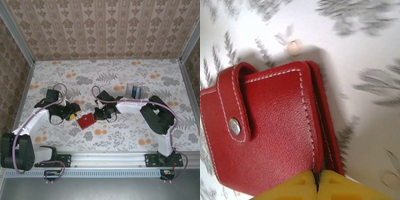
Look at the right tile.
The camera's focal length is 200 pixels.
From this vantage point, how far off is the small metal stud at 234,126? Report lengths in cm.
~11.4 cm

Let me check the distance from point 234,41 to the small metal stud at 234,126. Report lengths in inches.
~2.1 in

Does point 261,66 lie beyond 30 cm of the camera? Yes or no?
no

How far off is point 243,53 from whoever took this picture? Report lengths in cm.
~12.5 cm

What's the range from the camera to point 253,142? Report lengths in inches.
~4.5 in

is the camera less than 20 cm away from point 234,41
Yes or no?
yes

